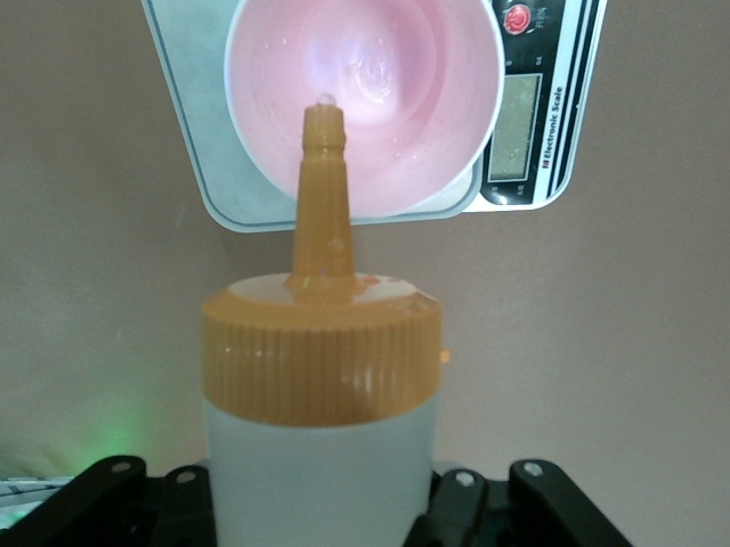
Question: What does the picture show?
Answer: A gripper holds a squeeze bottle with an orange-brown cap near a pinkish bowl on an electronic scale.

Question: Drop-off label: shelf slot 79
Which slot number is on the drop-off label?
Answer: The drop-off label says slot 79.

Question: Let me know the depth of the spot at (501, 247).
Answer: 0.287 m

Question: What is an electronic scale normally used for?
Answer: Weighing things

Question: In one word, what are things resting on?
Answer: Table

